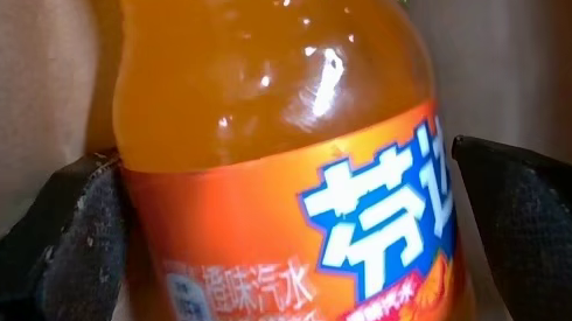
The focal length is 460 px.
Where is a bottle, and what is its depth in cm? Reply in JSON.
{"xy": [279, 134], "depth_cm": 7.0}
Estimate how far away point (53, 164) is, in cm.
8.3
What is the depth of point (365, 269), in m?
0.070
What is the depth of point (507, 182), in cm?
8.1
